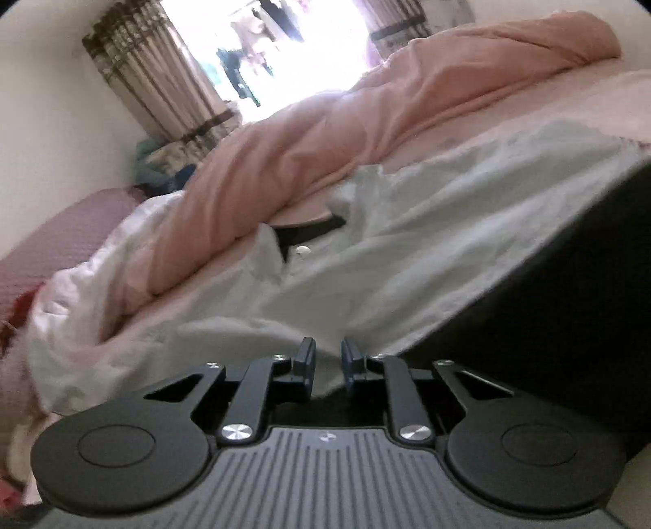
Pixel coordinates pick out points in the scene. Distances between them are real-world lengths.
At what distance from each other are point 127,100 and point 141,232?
2.202m

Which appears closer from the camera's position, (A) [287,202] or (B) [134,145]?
(A) [287,202]

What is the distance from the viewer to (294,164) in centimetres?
47.9

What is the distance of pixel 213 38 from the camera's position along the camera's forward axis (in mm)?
2083

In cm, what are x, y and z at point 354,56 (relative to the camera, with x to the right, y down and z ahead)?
(26.4, -206.6, 228.5)

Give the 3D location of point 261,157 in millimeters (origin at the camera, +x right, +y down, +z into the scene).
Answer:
(-107, -202, 477)

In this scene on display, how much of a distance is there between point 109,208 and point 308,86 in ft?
7.013

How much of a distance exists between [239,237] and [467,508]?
1.722 ft

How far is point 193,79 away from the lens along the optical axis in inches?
70.09

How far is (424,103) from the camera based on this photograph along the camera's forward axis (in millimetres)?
438

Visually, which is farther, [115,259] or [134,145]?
[134,145]

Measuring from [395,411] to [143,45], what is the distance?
277.4 cm

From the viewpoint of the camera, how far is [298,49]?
230.8 cm

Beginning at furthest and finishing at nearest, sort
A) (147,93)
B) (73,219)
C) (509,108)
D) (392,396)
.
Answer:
(147,93), (73,219), (509,108), (392,396)

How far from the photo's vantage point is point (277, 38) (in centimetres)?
220.6

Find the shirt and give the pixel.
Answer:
[427,252]

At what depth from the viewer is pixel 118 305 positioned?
1.828 feet

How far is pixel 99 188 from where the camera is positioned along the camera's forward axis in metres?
1.604
